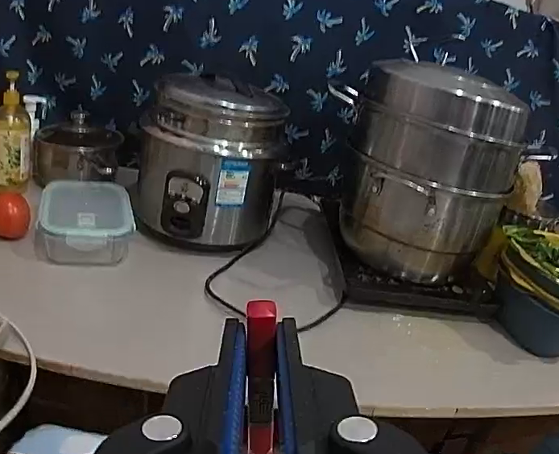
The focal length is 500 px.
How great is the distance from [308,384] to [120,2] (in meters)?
0.989

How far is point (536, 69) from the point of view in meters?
0.963

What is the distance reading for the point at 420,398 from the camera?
585 millimetres

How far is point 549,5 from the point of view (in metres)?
0.987

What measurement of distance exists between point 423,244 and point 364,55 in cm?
44.3

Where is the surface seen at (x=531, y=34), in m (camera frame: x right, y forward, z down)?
(0.571, 0.950, -0.425)

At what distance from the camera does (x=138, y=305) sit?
2.128ft

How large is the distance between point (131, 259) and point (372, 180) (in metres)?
0.391

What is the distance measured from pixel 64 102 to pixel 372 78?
67.7 centimetres

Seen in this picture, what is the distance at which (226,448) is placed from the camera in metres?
0.082

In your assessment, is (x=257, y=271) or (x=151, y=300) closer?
(x=151, y=300)

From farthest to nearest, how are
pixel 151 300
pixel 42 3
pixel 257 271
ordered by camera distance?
1. pixel 42 3
2. pixel 257 271
3. pixel 151 300

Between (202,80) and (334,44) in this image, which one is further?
(334,44)

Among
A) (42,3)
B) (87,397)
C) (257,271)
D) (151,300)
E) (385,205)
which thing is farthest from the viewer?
(42,3)

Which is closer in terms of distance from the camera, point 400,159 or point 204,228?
point 400,159

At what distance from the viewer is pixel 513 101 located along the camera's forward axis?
66.8cm

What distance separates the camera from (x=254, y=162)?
30.29 inches

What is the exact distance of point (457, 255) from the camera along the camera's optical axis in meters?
0.753

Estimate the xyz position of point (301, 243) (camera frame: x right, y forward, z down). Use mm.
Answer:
(41, 927, 31)

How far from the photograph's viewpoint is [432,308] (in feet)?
2.535

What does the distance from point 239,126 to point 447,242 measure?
1.198ft

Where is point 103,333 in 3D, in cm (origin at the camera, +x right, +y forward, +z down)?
(-21.6, 57.7, 13.4)

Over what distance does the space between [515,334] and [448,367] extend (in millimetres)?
171
